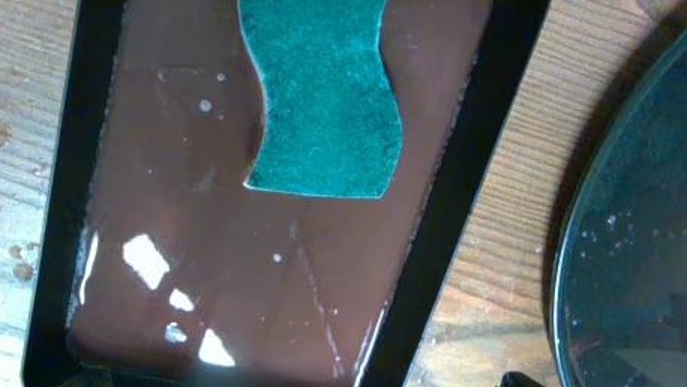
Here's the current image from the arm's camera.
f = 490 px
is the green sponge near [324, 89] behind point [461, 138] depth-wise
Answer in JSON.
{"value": false}
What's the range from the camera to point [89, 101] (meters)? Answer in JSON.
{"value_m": 0.215}
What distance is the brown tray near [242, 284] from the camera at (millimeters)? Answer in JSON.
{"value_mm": 262}
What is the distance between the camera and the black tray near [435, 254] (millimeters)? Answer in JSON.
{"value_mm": 262}
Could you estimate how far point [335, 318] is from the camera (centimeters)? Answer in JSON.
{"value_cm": 27.8}
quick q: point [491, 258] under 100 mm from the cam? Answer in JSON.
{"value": false}
